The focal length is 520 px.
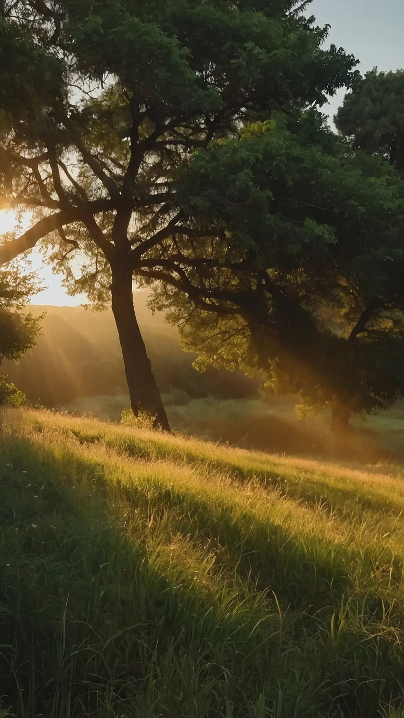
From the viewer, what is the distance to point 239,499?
5102 mm

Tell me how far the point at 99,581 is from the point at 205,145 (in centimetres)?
1419

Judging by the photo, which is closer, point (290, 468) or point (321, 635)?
point (321, 635)

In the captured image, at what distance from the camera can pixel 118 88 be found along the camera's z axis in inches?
571

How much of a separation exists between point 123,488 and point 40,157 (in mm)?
12327

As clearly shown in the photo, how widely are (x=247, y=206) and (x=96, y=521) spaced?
32.0 feet

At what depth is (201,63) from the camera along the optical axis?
13.2 m

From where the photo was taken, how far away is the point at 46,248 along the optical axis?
19734mm

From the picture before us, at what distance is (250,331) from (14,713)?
16227 millimetres

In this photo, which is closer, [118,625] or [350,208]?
[118,625]

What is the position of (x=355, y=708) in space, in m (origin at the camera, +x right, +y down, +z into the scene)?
(0.79, 1.80, 2.65)

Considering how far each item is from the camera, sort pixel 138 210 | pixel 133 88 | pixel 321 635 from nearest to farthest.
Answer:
1. pixel 321 635
2. pixel 133 88
3. pixel 138 210

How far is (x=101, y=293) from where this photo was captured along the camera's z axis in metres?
21.5

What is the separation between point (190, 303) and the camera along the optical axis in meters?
20.1

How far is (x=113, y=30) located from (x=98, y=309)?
12785mm

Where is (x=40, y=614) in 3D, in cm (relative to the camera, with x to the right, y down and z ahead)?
(-87, 137, 277)

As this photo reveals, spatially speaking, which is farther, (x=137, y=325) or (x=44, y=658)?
(x=137, y=325)

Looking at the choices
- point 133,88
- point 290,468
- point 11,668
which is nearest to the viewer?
point 11,668

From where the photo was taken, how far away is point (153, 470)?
224 inches

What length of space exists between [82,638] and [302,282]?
15.7 metres

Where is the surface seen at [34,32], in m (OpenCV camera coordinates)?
(-4.16, -8.13, 12.84)

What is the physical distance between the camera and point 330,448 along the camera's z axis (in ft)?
82.0

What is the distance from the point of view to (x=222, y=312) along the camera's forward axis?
17.6 meters
